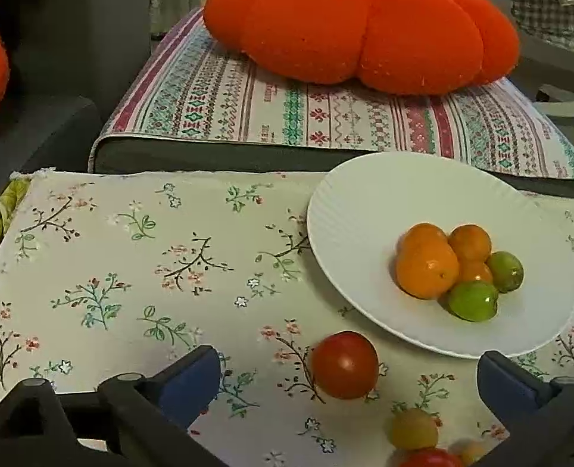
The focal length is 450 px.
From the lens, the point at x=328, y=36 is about 14.8 inches away.
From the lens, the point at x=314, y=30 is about 14.9 inches away.
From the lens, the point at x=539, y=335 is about 9.9 inches away.
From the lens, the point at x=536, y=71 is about 68.9 inches away.
